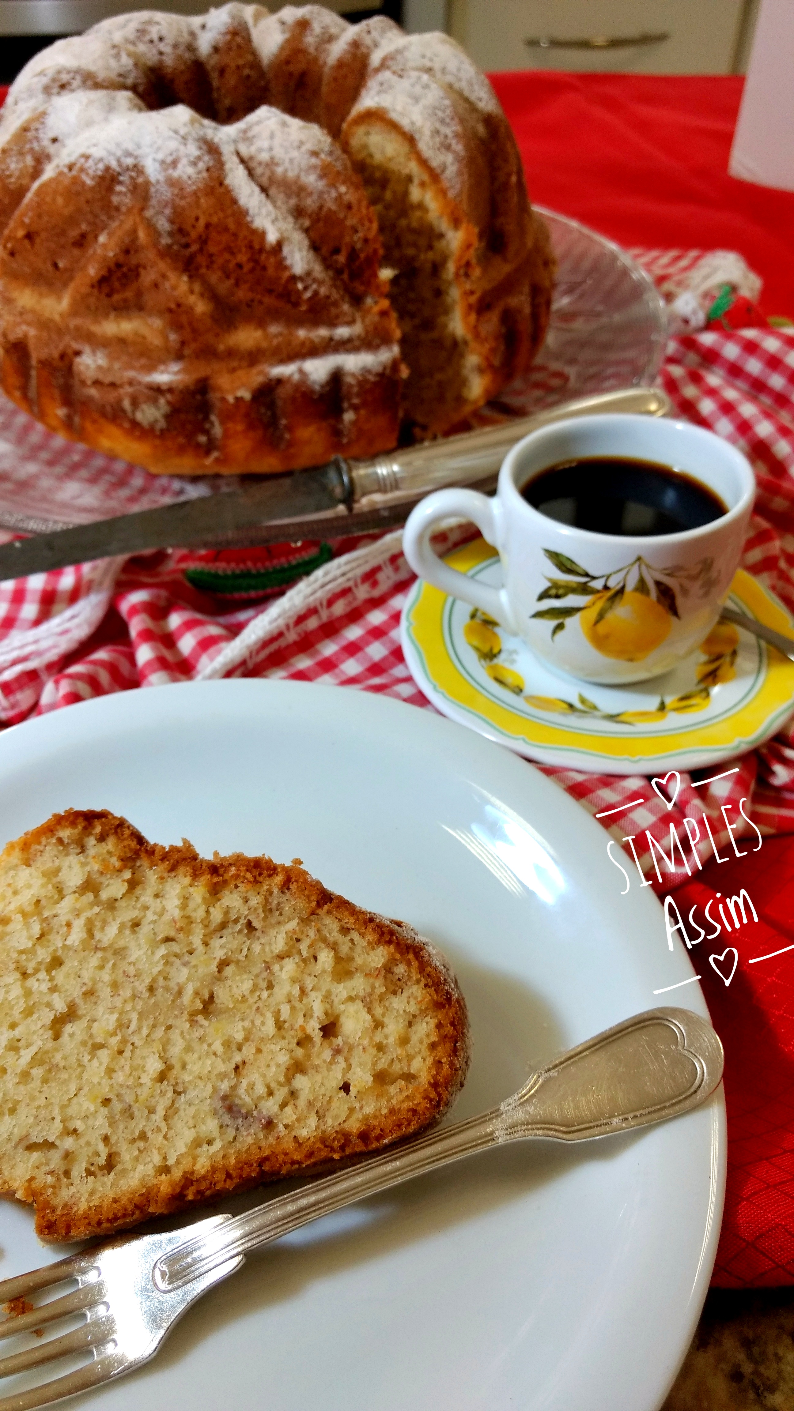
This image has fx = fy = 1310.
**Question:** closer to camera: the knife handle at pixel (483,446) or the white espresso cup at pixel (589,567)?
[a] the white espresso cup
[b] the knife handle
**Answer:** a

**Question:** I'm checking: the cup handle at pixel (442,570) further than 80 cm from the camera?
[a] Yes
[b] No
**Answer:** b

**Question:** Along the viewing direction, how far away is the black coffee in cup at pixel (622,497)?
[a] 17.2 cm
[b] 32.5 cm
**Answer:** b

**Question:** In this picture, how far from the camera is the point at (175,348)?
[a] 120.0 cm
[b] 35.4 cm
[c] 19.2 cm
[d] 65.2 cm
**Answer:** b

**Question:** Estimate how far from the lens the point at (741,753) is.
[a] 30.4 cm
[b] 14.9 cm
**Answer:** a

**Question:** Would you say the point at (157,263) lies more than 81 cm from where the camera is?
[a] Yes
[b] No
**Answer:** b

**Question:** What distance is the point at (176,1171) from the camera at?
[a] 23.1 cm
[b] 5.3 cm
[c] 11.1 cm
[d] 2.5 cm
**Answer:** a

